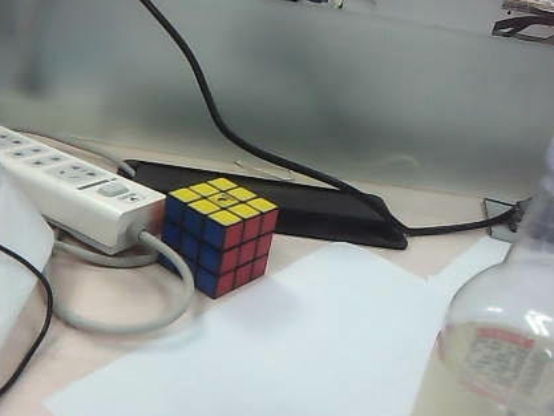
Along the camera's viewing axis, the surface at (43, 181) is 42.8 cm out.
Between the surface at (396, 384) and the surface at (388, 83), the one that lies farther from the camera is the surface at (388, 83).
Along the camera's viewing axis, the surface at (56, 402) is 29.6 cm out.
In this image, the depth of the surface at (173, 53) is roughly 59.0 cm.
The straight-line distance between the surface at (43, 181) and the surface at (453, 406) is 33.0 cm.
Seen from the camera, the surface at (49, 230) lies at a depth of 37.5 cm.
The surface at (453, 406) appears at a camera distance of 20.7 cm.
